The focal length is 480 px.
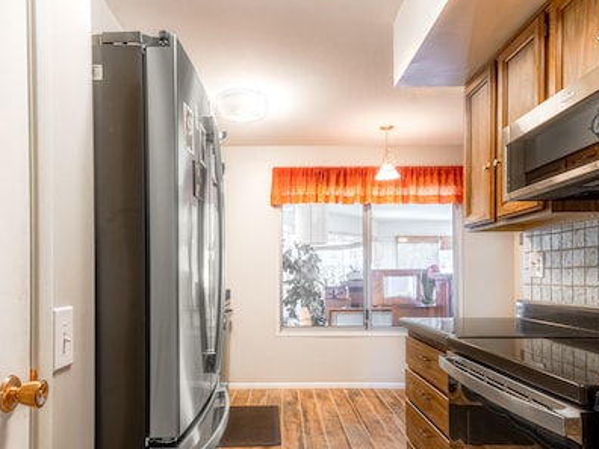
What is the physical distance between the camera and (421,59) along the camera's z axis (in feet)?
7.63

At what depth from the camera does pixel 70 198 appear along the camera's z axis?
3.61 ft

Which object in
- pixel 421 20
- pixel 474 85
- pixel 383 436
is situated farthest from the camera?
pixel 383 436

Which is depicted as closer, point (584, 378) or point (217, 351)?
point (584, 378)

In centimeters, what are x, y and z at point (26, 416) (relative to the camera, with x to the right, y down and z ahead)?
(-50, 35, 89)

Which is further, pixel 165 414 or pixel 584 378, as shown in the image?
pixel 165 414

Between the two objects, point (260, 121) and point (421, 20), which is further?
point (260, 121)

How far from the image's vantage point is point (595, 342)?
5.16ft

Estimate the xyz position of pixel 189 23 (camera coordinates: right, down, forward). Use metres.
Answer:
(-0.57, -1.06, 2.76)

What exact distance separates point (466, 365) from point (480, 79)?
159 cm

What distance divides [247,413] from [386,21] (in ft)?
10.2

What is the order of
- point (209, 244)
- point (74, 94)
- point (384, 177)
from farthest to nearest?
point (384, 177) → point (209, 244) → point (74, 94)

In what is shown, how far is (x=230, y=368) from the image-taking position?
4.85 metres

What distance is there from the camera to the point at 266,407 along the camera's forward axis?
416cm

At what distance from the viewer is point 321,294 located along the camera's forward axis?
507 centimetres

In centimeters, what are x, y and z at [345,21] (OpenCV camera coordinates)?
(26, -107, 268)

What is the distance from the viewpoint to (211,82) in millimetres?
3580

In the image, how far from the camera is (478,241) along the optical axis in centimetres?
493

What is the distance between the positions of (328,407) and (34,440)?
3.53m

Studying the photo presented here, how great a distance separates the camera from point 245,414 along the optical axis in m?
3.93

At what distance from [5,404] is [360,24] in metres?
2.47

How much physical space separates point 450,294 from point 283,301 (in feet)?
5.81

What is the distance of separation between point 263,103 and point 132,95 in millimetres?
2355
